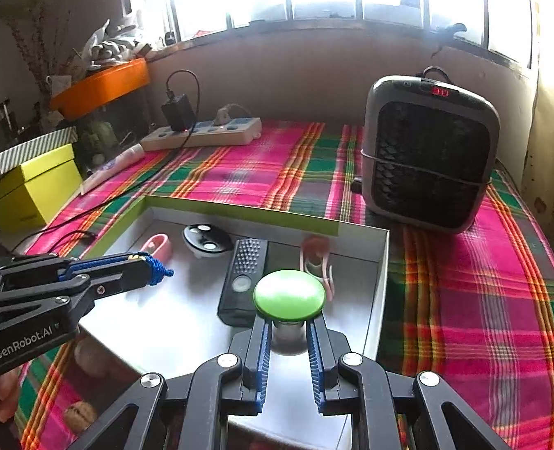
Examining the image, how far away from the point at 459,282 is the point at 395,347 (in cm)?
8.5

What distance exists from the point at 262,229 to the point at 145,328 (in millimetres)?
125

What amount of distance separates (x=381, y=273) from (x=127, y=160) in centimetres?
46.5

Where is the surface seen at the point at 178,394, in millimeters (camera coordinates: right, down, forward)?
(-32, 52, 61)

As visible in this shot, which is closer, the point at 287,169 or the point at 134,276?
the point at 134,276

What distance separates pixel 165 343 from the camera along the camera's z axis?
0.501 ft

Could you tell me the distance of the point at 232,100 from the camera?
525 mm

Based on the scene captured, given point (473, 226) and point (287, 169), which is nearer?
point (473, 226)

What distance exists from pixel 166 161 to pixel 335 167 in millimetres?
283

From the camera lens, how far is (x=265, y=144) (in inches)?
15.55

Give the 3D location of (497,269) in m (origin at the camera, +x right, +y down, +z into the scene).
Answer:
(0.204, 0.036, 0.164)

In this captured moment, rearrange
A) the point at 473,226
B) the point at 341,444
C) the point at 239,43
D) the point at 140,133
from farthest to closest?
1. the point at 140,133
2. the point at 239,43
3. the point at 473,226
4. the point at 341,444

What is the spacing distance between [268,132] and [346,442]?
452 mm

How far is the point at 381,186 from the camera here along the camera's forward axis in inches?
8.02

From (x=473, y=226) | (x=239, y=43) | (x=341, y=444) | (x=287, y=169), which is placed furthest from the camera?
(x=239, y=43)

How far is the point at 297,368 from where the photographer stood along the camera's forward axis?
133 mm

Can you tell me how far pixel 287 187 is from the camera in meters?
0.286

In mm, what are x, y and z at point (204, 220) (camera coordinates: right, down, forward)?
(-69, -5, 232)

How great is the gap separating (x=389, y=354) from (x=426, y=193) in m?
0.131

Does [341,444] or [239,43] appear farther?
[239,43]

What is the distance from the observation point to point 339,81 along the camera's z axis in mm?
438

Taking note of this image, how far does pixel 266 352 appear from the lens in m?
0.085

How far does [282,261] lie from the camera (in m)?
0.200
